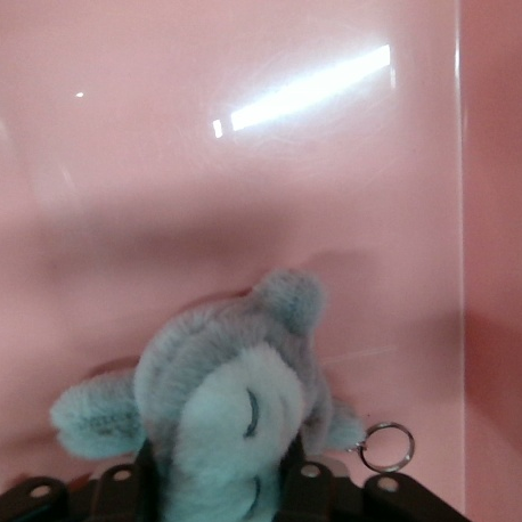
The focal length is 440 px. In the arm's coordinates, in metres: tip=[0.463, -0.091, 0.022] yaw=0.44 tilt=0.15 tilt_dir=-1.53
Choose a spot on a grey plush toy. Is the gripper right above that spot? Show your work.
Grey plush toy: at (231, 416)
Going straight down, the gripper lands at: (226, 435)
Gap right in the image ≈ 0.006 m
Gap up in the image ≈ 0.027 m
Image right, in the arm's axes = (cos(yaw), sin(yaw)) = (cos(0.44), sin(0.44)) = (0.905, 0.426)
Image up, in the arm's axes = (-sin(yaw), cos(yaw)) = (-0.426, 0.905)
Move = gap right × image right + gap up × image up = 0.006 × (0.905, 0.426) + 0.027 × (-0.426, 0.905) = (-0.006, 0.027) m
Goal = tip + move = (0.463, -0.091) + (-0.006, 0.027) = (0.457, -0.064) m
Distance to move = √((-0.006)² + 0.027²) = 0.028 m
Lined up (within 0.02 m)? 0.028 ≥ 0.02, so no
